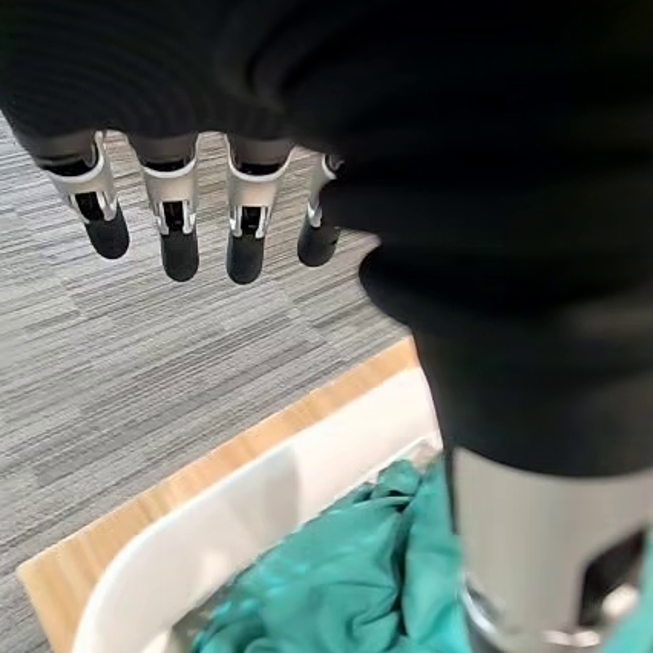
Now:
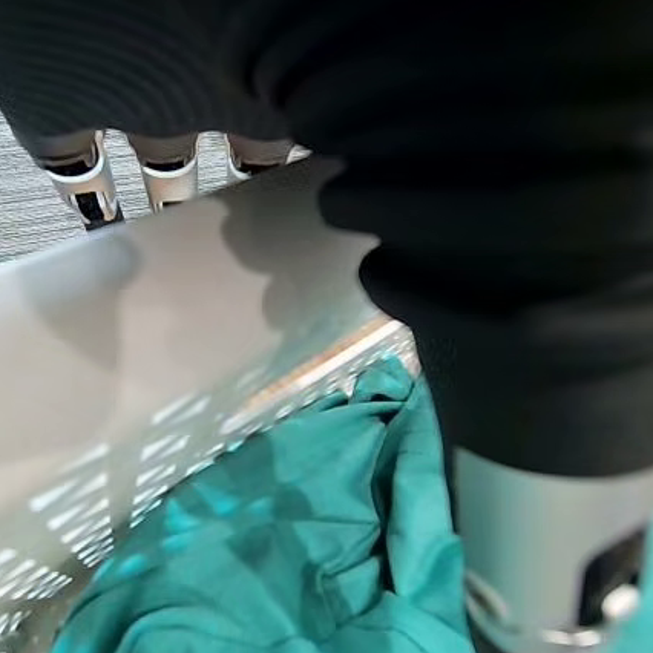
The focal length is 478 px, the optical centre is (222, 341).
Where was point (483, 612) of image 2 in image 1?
on the gripper
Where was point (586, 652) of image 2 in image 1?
on the gripper
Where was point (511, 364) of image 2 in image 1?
on the gripper
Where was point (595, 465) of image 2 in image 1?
on the gripper
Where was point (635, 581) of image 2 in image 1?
on the gripper
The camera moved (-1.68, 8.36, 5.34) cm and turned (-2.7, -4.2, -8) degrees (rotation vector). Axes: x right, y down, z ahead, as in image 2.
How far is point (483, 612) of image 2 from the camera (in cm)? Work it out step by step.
Match in image 1: it moves with the camera, so can't triangulate
Estimated depth ≈ 7.1 cm
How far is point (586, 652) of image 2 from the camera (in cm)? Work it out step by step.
Match in image 1: it moves with the camera, so can't triangulate
Estimated depth ≈ 6.7 cm
